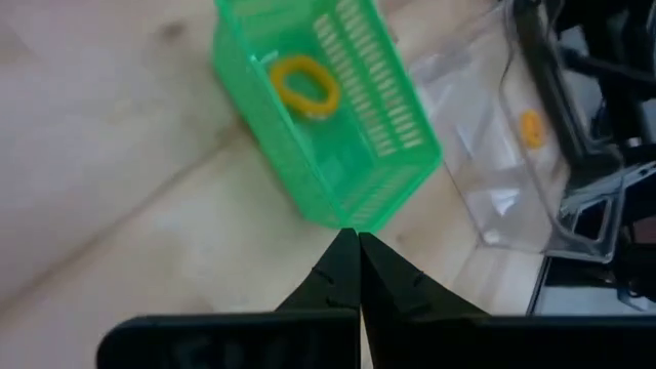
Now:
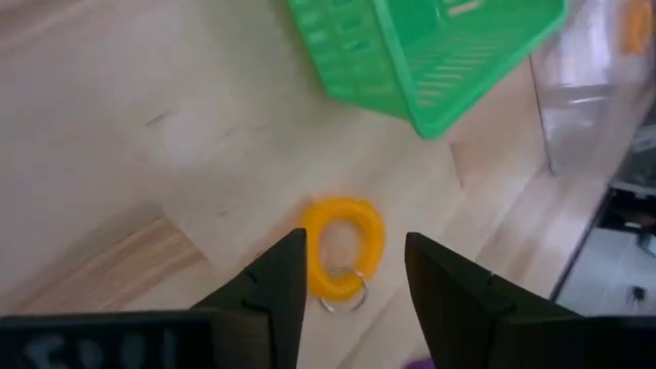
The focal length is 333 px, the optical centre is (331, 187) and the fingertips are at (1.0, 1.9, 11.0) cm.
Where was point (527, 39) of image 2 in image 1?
[424, 168]
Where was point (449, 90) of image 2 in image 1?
[383, 202]
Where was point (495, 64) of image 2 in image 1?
[409, 183]
